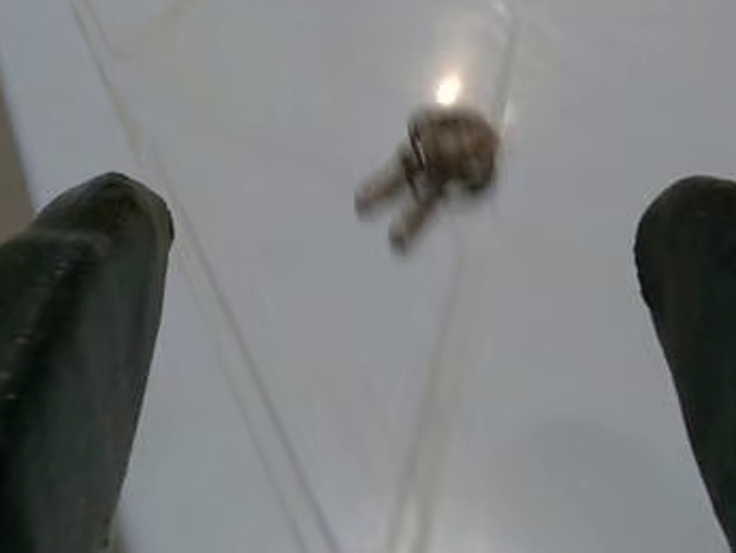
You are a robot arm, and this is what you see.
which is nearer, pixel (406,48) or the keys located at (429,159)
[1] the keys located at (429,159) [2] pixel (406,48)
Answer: 1
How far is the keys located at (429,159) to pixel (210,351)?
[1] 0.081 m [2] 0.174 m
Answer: 1
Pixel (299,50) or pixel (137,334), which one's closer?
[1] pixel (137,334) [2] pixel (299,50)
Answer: 1
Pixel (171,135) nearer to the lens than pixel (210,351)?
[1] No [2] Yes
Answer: 1
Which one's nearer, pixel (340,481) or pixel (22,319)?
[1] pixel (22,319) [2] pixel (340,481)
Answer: 1
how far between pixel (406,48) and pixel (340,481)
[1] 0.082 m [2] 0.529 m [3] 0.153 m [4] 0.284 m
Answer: 3
